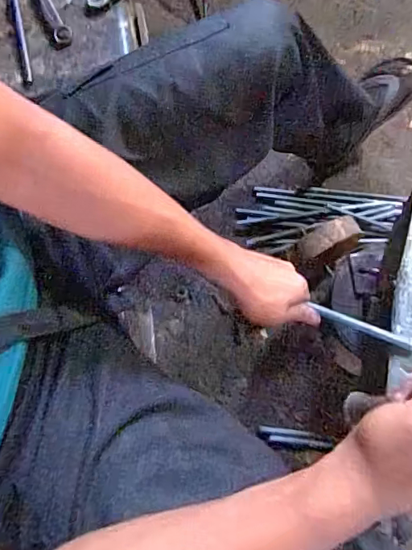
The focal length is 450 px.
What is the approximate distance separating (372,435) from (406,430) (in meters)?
0.02

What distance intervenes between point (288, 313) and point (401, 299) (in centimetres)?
15.6

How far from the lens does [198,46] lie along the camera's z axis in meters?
0.45

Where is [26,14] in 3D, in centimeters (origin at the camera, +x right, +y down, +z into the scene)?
(-28.1, -41.4, 63.3)

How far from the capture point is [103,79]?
0.44 metres

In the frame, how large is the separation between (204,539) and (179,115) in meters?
0.36

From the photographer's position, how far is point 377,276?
71.5 centimetres

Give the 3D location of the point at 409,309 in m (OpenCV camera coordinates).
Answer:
(0.244, 0.030, 0.554)

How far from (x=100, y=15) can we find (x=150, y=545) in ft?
2.12

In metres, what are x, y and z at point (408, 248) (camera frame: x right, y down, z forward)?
(0.256, -0.044, 0.566)

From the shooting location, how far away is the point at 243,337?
935 mm

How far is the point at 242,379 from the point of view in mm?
908

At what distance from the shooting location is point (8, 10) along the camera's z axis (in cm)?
64.8

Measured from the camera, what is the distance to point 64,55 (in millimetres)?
614

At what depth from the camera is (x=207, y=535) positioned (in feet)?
1.01

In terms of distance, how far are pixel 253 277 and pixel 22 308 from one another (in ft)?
0.71

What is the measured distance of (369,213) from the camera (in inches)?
35.96

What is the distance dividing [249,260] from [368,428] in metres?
0.21
